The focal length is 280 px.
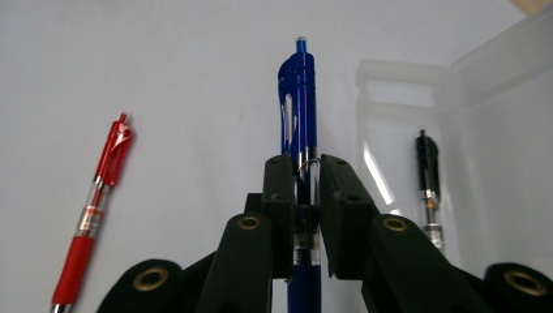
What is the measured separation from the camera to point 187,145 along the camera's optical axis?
217mm

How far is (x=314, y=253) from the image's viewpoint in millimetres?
87

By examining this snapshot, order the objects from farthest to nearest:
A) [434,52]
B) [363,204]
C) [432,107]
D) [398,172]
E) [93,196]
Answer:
[434,52] → [432,107] → [398,172] → [93,196] → [363,204]

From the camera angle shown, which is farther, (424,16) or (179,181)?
(424,16)

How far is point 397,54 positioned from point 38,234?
0.32m

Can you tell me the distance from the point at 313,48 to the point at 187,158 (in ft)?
0.49

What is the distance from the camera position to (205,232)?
19.1cm

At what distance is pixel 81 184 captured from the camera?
203mm

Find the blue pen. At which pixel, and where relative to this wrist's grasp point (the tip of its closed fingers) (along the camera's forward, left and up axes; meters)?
(299,118), offset (-0.017, 0.001, 0.021)

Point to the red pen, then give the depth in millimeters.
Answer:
(94,209), 187 millimeters

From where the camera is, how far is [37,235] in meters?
0.19

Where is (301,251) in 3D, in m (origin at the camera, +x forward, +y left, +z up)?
(0.087, -0.008, -0.029)

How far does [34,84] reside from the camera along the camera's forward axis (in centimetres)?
23.9

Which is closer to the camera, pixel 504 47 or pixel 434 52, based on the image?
pixel 504 47

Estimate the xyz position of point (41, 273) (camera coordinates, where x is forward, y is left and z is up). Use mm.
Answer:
(179, 149, -74)

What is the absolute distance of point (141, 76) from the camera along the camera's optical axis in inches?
9.59

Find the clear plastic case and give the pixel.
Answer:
(496,131)

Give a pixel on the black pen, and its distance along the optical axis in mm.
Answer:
[429,189], 194 mm

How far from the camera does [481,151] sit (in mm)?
218

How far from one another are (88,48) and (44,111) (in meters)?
0.07

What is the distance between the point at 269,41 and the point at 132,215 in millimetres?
188
